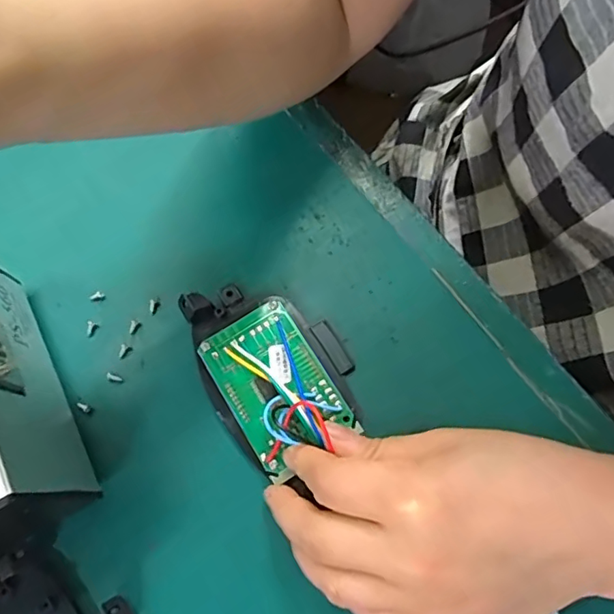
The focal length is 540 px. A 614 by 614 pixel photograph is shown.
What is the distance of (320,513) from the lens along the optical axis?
0.211 metres

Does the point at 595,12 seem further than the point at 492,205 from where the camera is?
No

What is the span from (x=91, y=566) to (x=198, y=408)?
0.088 metres

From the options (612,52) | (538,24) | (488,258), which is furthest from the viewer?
(488,258)

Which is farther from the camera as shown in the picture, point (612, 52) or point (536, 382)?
point (536, 382)

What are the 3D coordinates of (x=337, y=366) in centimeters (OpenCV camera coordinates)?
(1.5, 3.0, 27.1)

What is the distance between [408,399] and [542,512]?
0.090 meters

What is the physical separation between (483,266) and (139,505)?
0.286 m

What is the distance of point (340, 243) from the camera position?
29.4cm

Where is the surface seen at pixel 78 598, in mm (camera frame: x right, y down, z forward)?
(-106, 136, 245)

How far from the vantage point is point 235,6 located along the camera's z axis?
20.3 cm

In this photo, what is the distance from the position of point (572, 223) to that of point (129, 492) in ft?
0.924

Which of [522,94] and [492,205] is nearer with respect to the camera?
[522,94]

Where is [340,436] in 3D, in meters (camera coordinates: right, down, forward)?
(0.015, 0.059, 0.240)

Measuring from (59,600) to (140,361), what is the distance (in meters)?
0.117

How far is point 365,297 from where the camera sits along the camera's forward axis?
28.4 cm

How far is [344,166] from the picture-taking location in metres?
0.310

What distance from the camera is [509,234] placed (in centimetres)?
39.5

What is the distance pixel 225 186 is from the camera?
0.994 ft

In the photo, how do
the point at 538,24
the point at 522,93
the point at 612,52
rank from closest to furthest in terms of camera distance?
1. the point at 612,52
2. the point at 538,24
3. the point at 522,93

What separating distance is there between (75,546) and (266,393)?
11.7cm

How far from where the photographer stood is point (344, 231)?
0.297 metres

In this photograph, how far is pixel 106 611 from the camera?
0.231m
